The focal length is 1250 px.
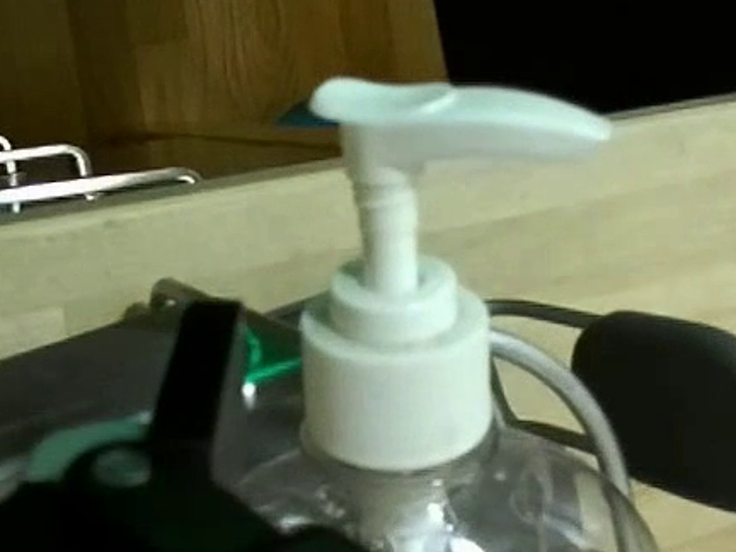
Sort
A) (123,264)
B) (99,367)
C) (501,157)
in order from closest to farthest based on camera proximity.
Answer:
(501,157) < (99,367) < (123,264)

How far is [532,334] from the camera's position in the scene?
0.922ft

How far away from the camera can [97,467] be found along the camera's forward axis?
114 millimetres

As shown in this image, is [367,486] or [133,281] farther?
[133,281]

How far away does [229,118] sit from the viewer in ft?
4.062

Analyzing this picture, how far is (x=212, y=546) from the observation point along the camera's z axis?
0.099 meters

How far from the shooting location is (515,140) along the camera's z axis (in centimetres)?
16.9

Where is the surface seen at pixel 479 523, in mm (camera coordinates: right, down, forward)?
(18, 40, 204)

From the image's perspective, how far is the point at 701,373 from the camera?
0.241 meters

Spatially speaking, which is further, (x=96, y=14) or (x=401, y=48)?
(x=401, y=48)

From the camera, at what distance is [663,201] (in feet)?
1.263

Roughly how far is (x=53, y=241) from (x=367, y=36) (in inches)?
39.87

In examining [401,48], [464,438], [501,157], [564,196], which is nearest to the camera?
[501,157]

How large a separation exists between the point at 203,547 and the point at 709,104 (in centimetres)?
32.3

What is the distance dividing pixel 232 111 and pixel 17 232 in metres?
0.949

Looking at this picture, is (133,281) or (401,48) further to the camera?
(401,48)

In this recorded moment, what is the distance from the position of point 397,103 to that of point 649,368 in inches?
3.92

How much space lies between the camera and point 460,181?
1.159 feet

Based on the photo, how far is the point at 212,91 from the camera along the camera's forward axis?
4.020ft

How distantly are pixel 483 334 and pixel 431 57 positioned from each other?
116.3 cm

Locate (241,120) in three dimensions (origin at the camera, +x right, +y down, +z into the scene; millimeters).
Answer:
(-128, -157, 1244)

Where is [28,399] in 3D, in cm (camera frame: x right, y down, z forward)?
(-6.1, 2.2, 22.3)
